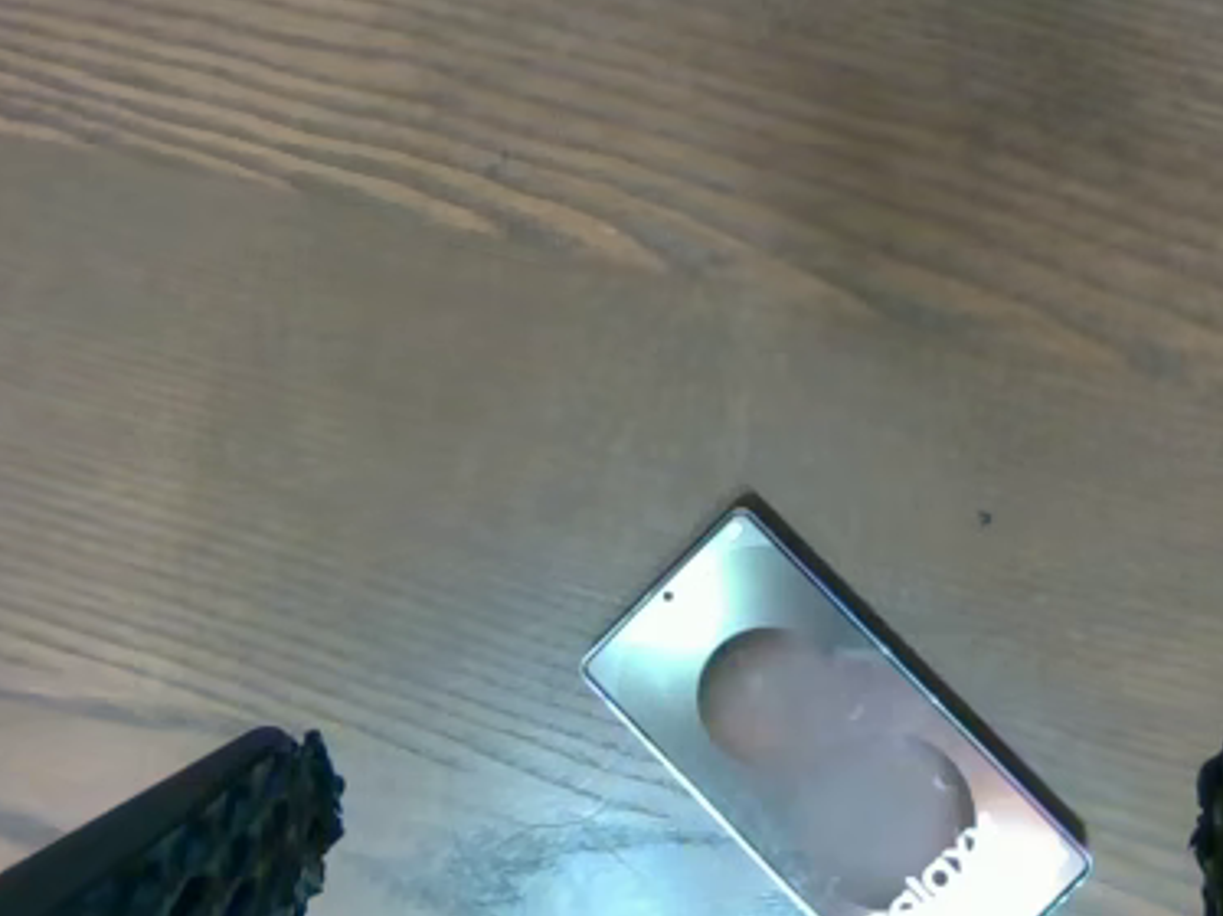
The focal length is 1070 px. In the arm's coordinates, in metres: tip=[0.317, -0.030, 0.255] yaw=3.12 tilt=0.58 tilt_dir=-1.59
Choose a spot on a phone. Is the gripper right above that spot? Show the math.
Phone: at (757, 678)
Going straight down, the gripper lands at: (768, 622)
Offset right in the picture ≈ -0.004 m
Offset up in the picture ≈ -0.019 m
Picture right, in the arm's axes = (cos(yaw), sin(yaw)) = (cos(3.12), sin(3.12)) = (-1.000, 0.022)
Picture up, in the arm's axes = (-sin(yaw), cos(yaw)) = (-0.022, -1.000)
Move = offset right × picture right + offset up × picture up = -0.004 × (-1.000, 0.022) + (-0.019) × (-0.022, -1.000) = (0.004, 0.019) m
New position = tip + move = (0.317, -0.030) + (0.004, 0.019) = (0.321, -0.011) m
Distance to move = √(0.004² + 0.019²) = 0.019 m
Lined up (within 0.02 m)? 0.019 < 0.02, so yes
